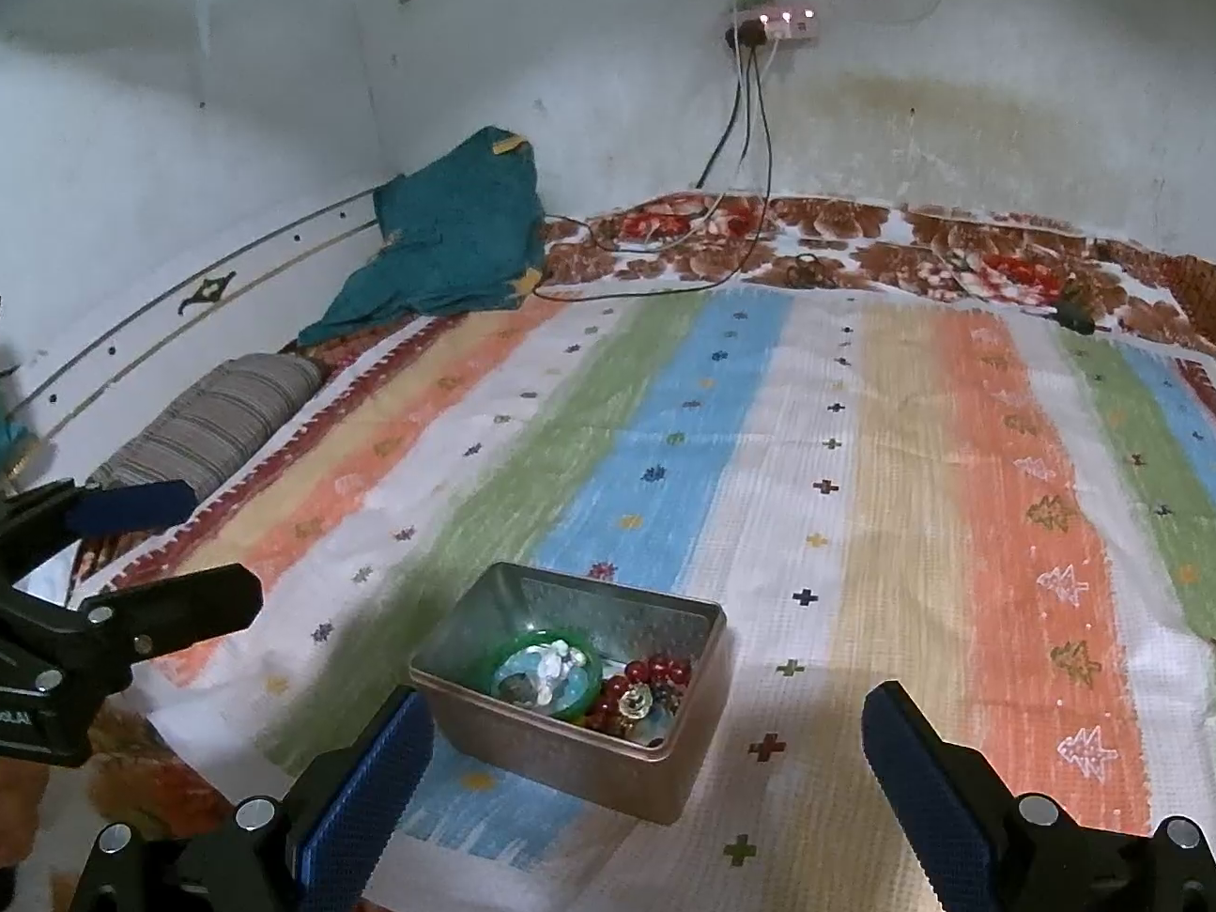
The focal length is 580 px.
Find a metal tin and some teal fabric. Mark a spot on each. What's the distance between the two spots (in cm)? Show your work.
Metal tin: at (515, 599), depth ≈ 33.8 cm
Teal fabric: at (462, 226), depth ≈ 95.2 cm
Gap in the image plane ≈ 70.6 cm
Depth gap = 95.2 − 33.8 = 61.4 cm
Straight-line distance = √(gap in the image plane² + depth gap²) = √(70.6² + 61.4²) = 93.6 cm
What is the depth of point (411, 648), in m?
0.360
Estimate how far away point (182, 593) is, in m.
0.106
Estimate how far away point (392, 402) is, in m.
0.668
